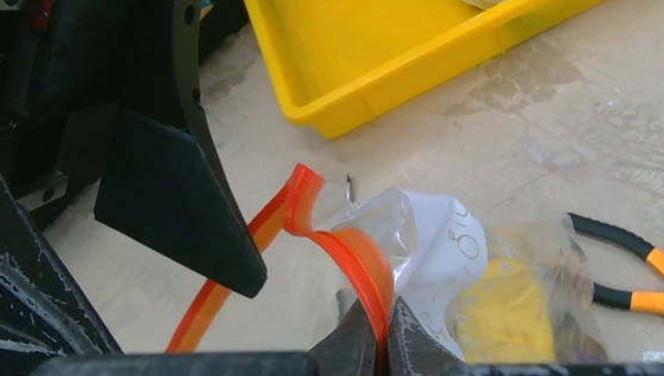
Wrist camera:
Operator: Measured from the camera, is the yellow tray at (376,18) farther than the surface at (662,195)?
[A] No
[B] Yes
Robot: B
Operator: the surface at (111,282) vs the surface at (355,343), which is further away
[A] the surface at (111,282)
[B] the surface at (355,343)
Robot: A
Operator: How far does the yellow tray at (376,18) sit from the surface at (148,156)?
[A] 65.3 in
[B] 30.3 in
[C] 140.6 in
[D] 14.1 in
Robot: D
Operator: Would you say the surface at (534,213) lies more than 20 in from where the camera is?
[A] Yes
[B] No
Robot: B
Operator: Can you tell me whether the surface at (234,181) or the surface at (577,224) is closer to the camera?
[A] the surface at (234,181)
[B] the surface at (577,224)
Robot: B
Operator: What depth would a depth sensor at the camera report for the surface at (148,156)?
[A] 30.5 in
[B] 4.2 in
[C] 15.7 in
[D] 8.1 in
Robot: D
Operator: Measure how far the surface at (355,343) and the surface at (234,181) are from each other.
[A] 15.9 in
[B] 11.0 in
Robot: A
